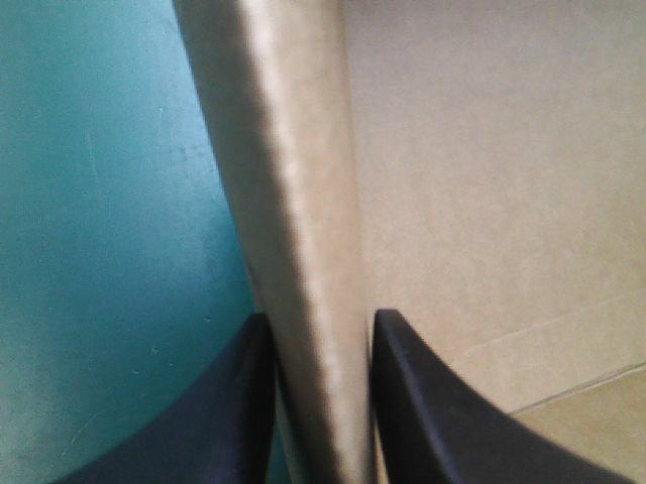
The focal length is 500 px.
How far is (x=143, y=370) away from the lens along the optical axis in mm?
261

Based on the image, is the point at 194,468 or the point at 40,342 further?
the point at 40,342

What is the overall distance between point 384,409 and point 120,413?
0.200m

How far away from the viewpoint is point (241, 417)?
0.076 m

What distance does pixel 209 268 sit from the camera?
275 mm

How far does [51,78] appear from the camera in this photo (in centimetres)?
27.3

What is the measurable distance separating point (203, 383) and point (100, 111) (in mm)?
232

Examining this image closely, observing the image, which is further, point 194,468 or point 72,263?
point 72,263

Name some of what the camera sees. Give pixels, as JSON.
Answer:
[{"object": "thick wall", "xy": [304, 253]}]

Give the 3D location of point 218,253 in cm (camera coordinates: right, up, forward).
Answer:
(-5.6, -2.0, 27.7)

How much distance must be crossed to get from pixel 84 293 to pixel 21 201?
58 mm

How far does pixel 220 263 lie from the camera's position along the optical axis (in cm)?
27.7

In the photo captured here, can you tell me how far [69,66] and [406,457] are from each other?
273 mm

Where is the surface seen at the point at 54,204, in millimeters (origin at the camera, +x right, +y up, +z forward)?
(-139, 7, 265)

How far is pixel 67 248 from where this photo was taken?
0.263 meters

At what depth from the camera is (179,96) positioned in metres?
0.285

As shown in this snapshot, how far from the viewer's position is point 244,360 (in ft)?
0.301

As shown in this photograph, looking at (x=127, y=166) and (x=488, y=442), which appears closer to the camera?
(x=488, y=442)
